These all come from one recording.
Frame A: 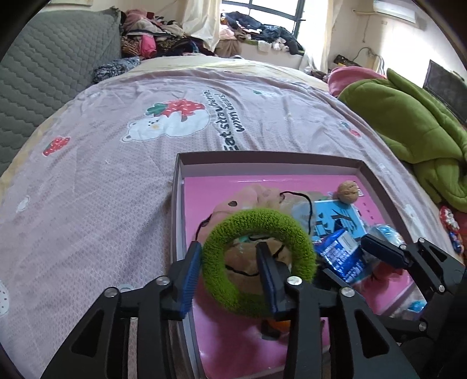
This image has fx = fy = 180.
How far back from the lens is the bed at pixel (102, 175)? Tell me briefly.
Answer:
Roughly 0.189 metres from the viewpoint.
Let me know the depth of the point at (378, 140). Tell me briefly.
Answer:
0.373 metres from the camera.
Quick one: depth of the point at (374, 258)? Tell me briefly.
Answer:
Estimated at 0.141 metres.
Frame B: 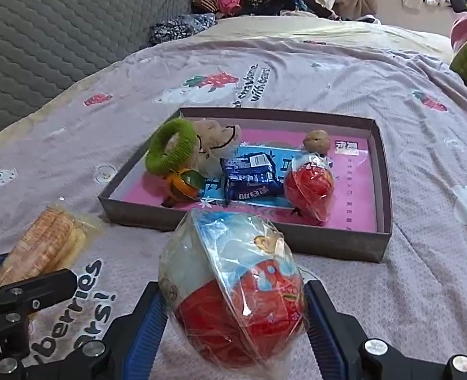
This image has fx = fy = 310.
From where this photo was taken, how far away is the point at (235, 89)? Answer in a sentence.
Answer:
Its depth is about 0.583 metres.
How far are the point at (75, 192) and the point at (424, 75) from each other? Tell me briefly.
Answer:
About 0.755 metres.
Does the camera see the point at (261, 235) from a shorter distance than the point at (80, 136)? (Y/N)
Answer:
Y
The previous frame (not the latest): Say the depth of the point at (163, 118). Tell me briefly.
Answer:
Roughly 0.285 metres from the viewpoint.
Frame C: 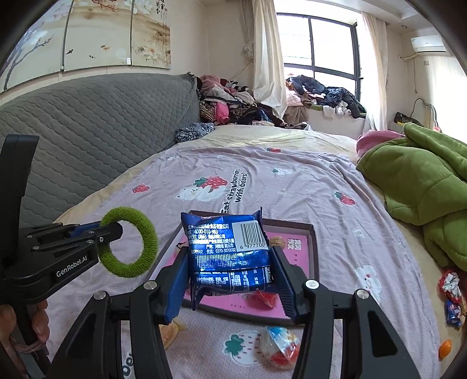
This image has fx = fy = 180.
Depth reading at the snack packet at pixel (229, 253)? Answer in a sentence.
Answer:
The camera is 0.107 metres from the snack packet at pixel (229, 253).
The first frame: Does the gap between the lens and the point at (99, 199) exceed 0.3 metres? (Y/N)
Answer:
N
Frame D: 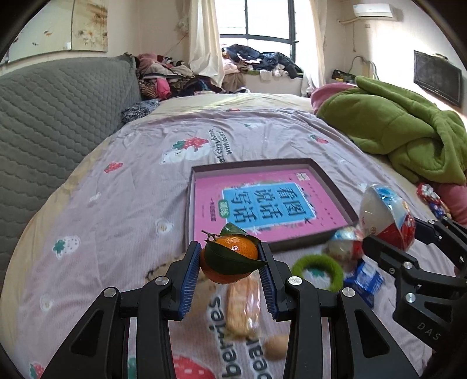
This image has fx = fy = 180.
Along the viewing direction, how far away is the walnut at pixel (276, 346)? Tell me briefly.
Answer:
Approximately 0.137 metres.
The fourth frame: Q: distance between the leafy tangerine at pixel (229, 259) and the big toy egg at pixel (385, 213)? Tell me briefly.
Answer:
Best guess: 0.120 metres.
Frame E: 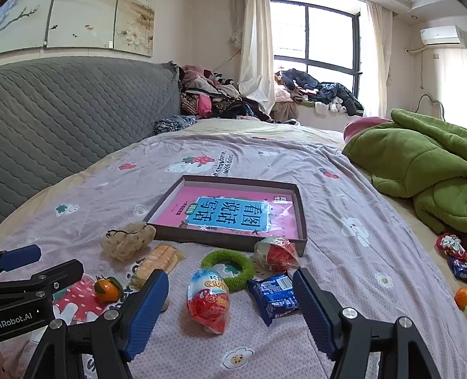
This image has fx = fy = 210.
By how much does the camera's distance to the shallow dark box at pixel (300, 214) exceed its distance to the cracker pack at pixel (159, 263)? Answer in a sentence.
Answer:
It's 0.138 metres deeper.
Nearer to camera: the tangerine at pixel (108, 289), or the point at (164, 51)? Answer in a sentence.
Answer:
The tangerine at pixel (108, 289) is the nearer one.
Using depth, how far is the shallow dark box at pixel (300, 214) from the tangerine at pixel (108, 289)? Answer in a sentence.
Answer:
The distance is about 0.372 metres.
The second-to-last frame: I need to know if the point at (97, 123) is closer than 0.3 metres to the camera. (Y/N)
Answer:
N
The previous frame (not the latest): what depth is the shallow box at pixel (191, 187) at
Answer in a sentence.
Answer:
It's roughly 0.369 metres from the lens.
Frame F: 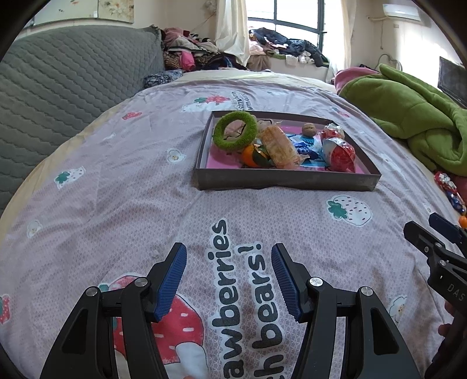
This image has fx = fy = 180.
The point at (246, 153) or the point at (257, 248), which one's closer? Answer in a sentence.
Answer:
It's the point at (257, 248).
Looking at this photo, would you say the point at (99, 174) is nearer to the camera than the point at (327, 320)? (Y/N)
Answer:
N
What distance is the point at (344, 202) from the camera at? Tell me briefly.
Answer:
Around 0.217 metres.
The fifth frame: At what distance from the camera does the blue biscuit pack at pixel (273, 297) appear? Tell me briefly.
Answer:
Somewhere near 0.225 metres.
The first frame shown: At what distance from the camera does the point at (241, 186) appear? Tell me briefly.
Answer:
Roughly 0.210 metres.
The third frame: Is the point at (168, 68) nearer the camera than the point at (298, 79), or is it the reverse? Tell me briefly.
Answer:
Going with the point at (168, 68).
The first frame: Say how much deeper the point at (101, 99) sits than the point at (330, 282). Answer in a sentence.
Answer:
The point at (101, 99) sits 0.225 metres further back.
